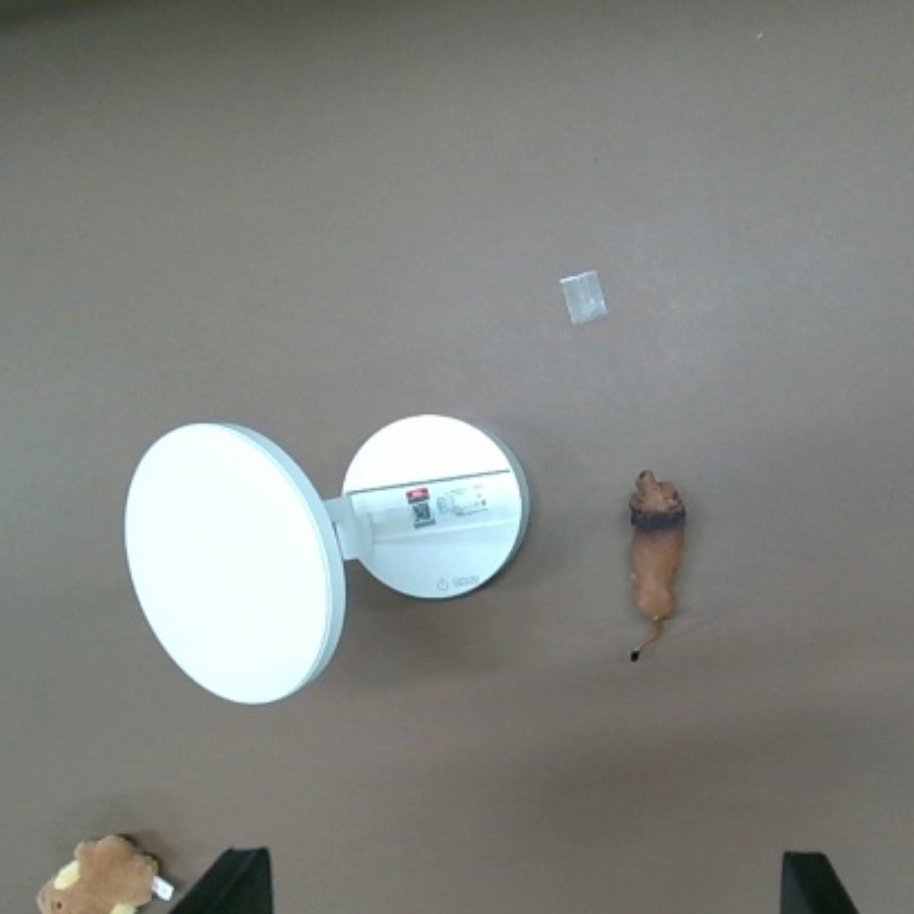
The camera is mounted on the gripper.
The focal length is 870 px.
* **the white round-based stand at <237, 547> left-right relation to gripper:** left
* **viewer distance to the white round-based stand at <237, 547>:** 342 millimetres
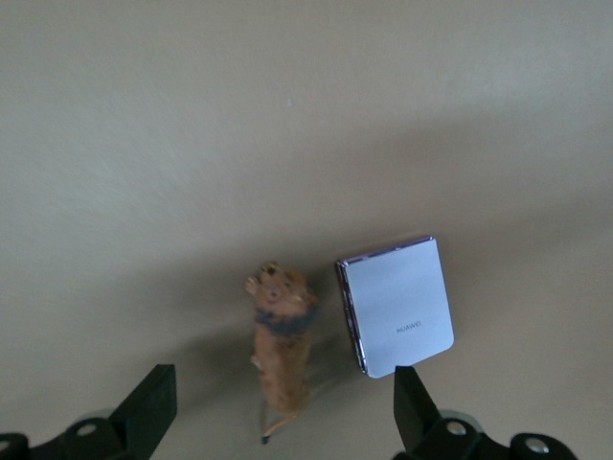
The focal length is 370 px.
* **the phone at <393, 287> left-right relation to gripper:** right
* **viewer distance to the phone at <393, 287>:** 259 millimetres
